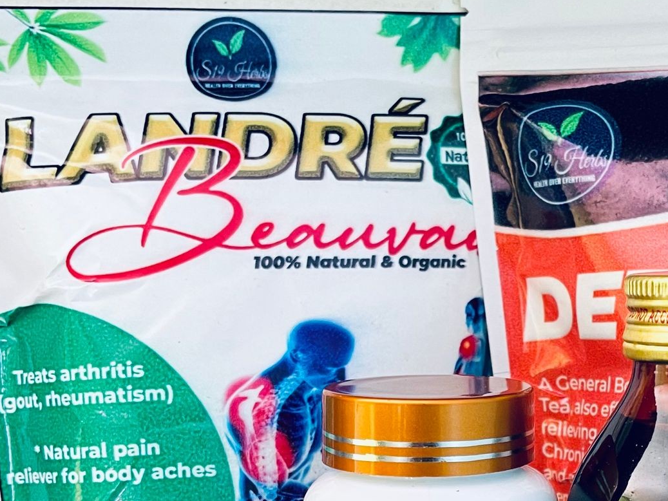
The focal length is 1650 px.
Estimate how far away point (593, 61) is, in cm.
37.6
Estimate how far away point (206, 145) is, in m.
0.38
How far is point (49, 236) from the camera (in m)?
0.38
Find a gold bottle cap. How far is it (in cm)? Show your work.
Pixel: (429, 426)
Opposite edges: (325, 426), (533, 424)
Span in the image = sqrt((533 - 325)^2 + (426 - 424)^2) = 208 px
Physical span: about 4.0 cm
Distance from the camera = focal length * physical span / span in the image = 1650 * 4.0 / 208 = 31.7 cm
